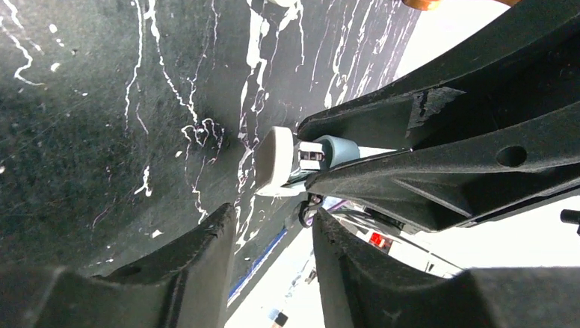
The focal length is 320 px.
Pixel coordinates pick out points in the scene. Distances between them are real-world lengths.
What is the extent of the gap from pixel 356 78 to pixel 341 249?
310 mm

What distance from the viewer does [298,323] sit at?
926mm

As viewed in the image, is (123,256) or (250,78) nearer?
(123,256)

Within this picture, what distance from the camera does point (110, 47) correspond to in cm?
9.1

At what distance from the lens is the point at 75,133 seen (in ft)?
0.303

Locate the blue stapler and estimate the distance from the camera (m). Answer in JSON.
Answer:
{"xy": [322, 151], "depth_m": 0.156}

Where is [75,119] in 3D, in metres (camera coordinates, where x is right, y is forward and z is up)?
(-0.062, 0.091, 0.013)

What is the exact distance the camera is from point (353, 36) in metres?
0.296

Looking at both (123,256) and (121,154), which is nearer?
(121,154)

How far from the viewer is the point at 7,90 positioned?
7.3 cm

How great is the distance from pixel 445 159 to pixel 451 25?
56.9 cm

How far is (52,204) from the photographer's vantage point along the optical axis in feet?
0.314

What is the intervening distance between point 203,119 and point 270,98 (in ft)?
0.204

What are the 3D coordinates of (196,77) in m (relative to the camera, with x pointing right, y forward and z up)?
(-0.038, 0.129, 0.035)

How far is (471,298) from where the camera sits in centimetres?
3.3

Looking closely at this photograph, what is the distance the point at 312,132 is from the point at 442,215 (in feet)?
0.268

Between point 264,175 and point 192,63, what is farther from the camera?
point 264,175

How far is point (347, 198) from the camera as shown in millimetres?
158
